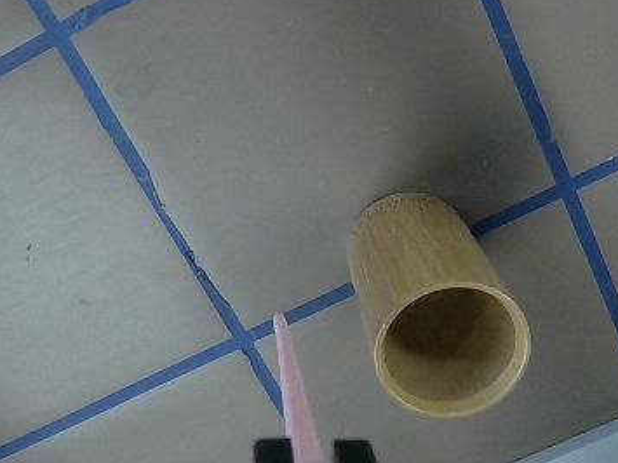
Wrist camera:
How far apart are the spot at (535, 322) and the spot at (263, 211) in real space, point to point?
0.204 metres
Estimate the true distance between the spot at (552, 422) and the spot at (248, 427).
0.220 metres
What's the z-distance of the spot at (167, 108) from the camera?
0.492 metres
I want to know how far the spot at (375, 14) is from the spot at (167, 108).
0.137 metres
quick q: the spot at (552, 422) farther from cam than the spot at (263, 211)?
Yes
Please report the distance between the lens and the spot at (571, 194).
0.534 metres
What's the depth to the spot at (535, 322)?
0.571 metres
